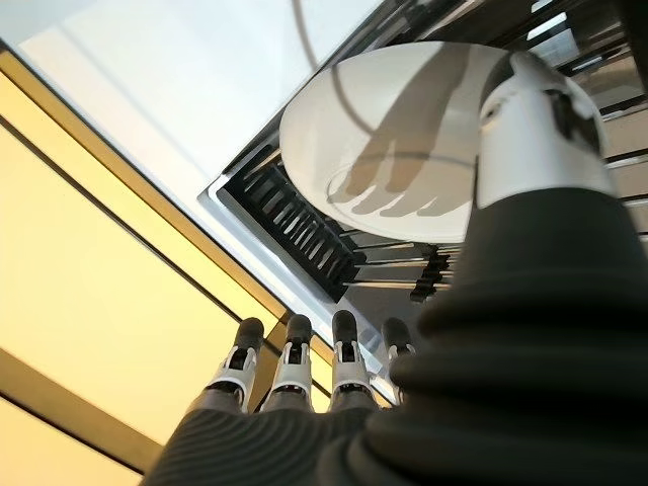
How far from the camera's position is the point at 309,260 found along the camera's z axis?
0.40m

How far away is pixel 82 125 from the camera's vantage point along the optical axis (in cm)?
38.5

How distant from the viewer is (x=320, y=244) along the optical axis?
0.40 m

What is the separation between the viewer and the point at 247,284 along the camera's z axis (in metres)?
0.49

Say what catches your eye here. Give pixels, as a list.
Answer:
- plate (406, 143)

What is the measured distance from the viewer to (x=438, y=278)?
0.949 feet
